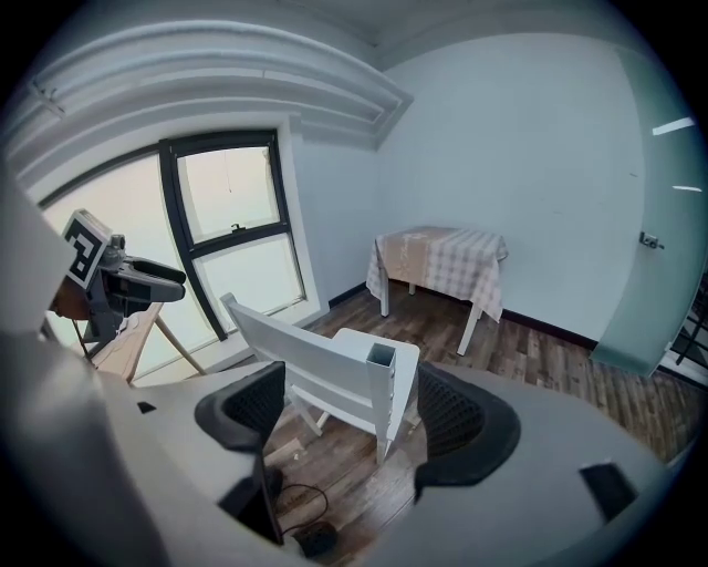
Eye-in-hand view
which farther the spot at (268, 194) vs the spot at (362, 237): spot at (362, 237)
farther one between the spot at (431, 160) and the spot at (388, 163): spot at (388, 163)
z offset the spot at (423, 302) from the spot at (236, 264) (m): 0.37
camera depth of the spot at (364, 436) (m): 0.67
Distance (the spot at (388, 163), the spot at (423, 302)) (m): 1.52
